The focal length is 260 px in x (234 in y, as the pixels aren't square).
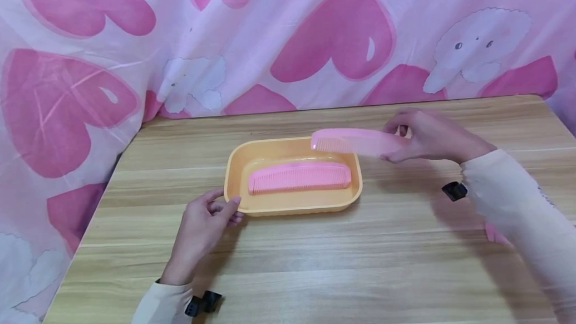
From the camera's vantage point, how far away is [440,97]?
601mm

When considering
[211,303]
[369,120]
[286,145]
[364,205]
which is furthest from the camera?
[369,120]

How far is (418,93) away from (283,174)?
0.391 meters

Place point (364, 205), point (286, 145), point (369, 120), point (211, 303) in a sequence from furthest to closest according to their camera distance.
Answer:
point (369, 120), point (286, 145), point (364, 205), point (211, 303)

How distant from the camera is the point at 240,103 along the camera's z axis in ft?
2.010

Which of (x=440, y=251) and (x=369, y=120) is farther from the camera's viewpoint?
(x=369, y=120)

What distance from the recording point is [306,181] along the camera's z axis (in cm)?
49.4

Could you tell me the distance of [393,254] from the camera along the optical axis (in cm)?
43.6

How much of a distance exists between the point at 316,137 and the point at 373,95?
0.256 meters

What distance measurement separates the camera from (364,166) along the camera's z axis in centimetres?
52.9

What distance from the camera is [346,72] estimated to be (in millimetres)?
542

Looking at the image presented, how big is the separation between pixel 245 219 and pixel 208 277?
12.0 cm

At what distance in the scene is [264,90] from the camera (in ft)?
1.899

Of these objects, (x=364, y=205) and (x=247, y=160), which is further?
(x=247, y=160)

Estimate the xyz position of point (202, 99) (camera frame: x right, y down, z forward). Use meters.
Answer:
(-0.197, -0.161, 0.607)

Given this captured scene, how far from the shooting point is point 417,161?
0.529 meters

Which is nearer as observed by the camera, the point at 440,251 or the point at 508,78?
the point at 440,251

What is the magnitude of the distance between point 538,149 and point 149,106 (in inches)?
33.63

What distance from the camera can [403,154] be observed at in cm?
38.4

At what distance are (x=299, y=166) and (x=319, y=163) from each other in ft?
0.132

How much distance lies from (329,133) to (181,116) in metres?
0.408

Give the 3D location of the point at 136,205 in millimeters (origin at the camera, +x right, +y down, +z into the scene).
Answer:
(-296, 93, 536)

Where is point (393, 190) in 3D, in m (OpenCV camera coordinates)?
(0.206, 0.062, 0.498)
